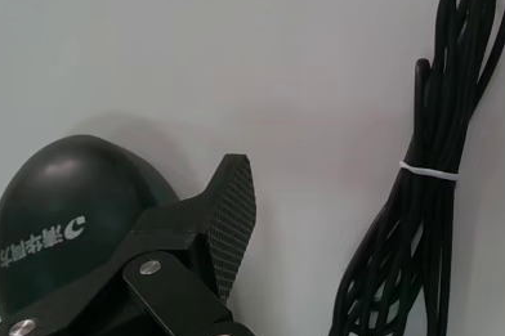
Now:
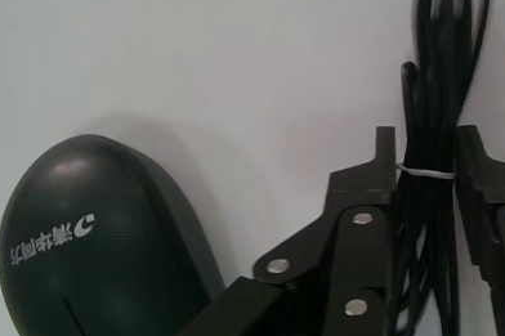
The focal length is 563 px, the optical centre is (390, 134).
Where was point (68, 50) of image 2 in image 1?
[60, 43]
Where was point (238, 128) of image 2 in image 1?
[238, 128]
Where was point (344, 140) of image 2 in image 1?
[352, 141]
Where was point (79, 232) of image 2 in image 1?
[69, 234]
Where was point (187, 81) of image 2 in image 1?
[185, 78]
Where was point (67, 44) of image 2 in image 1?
[58, 36]
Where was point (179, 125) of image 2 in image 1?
[176, 124]
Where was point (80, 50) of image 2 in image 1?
[72, 43]
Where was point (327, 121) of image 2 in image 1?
[333, 123]
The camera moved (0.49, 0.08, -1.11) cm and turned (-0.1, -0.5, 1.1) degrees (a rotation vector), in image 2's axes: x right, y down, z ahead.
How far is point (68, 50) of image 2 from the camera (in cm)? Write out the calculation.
Same point in image 1: (60, 43)
Lens distortion: small
Corrected for the turn = (60, 43) rotated by (0.1, 0.5, -1.1) degrees = (65, 49)
Disparity in x = 65 - 68 = -3 px, too small to triangulate
Depth by eye ≈ 22.7 cm
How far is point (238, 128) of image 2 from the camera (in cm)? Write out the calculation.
Same point in image 1: (238, 128)
Lens distortion: small
Corrected for the turn = (238, 128) rotated by (0.1, 0.5, -1.1) degrees = (243, 130)
Disparity in x = 243 - 238 = 5 px, too small to triangulate
Depth by eye ≈ 21.0 cm
